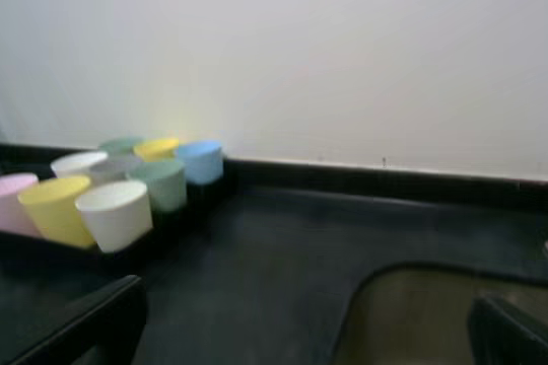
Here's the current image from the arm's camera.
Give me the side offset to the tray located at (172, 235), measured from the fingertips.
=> From here, 20.2 cm left.
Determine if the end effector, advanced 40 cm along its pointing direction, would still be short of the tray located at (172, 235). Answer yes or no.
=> No.
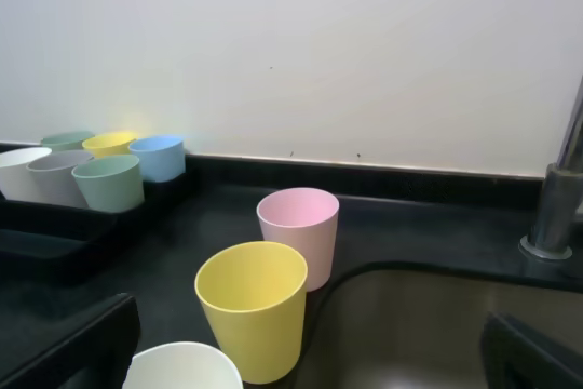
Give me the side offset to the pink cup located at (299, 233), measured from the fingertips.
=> From here, 2.2 cm left.
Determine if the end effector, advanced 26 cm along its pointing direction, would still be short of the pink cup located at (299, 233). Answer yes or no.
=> No.
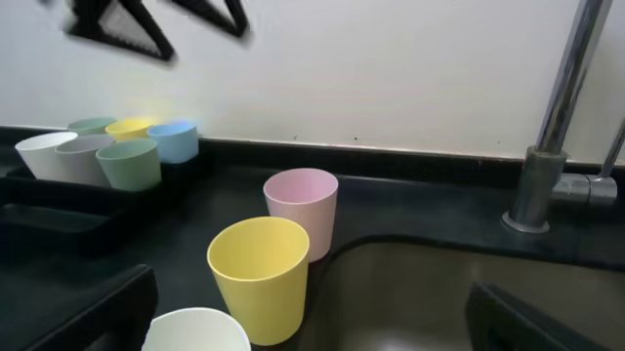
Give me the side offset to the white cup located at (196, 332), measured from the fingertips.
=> From here, 9.1 cm left.
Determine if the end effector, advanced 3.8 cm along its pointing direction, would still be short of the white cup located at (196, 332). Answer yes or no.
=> Yes.
